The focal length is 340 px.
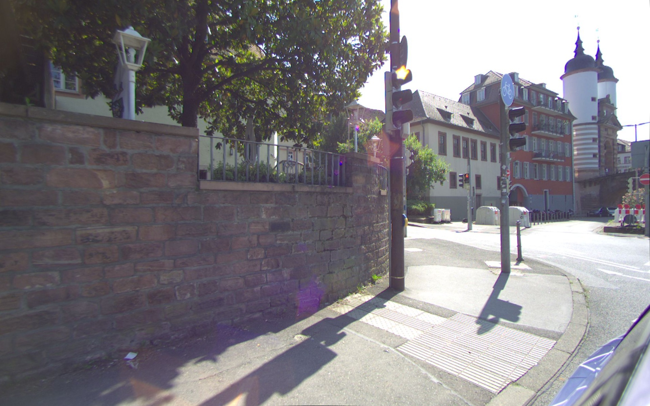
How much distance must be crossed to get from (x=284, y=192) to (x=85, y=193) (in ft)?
6.38

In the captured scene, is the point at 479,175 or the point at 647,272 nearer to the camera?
the point at 647,272

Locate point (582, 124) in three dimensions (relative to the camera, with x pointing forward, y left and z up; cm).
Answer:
(5671, -4415, 1214)

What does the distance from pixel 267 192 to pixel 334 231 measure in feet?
3.84

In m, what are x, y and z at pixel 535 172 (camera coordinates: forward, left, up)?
(47.72, -30.48, 3.62)

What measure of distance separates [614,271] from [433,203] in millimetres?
20371

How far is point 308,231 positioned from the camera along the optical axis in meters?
4.21

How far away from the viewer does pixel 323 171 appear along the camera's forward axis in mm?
4688

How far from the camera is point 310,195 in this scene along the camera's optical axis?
4.24 m

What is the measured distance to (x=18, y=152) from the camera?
2460 millimetres

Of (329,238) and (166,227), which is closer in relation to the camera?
(166,227)

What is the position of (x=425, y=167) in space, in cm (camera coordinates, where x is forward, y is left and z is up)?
(2682, -838, 243)

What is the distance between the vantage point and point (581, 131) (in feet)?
186

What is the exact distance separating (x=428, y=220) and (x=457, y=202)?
45.2ft

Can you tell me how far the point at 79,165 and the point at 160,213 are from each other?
2.37 ft

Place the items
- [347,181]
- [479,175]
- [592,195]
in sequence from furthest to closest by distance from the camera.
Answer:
1. [592,195]
2. [479,175]
3. [347,181]

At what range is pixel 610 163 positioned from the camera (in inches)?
2378

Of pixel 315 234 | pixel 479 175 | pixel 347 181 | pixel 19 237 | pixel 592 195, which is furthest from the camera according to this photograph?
pixel 592 195

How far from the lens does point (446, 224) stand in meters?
23.0

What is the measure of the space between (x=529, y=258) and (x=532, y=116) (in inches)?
1921

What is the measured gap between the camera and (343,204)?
4724mm

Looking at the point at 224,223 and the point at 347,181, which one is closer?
the point at 224,223

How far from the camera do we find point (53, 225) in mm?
2594
